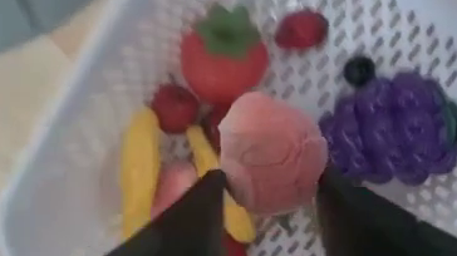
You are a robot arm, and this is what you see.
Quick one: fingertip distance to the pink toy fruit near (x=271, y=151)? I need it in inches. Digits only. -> 0.7
